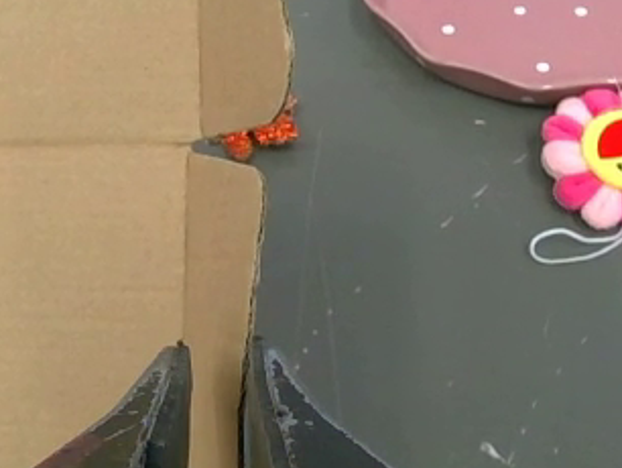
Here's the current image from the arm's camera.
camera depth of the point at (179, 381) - 12.3 cm
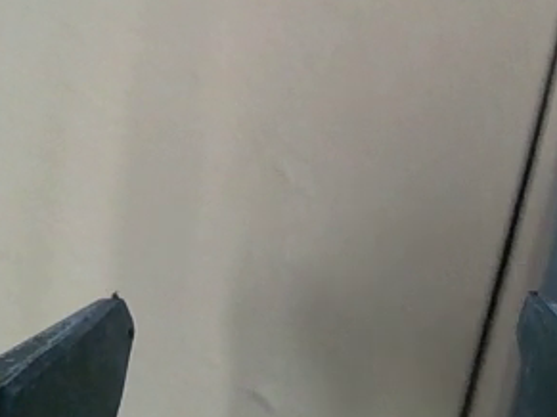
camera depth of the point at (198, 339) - 19.6 cm
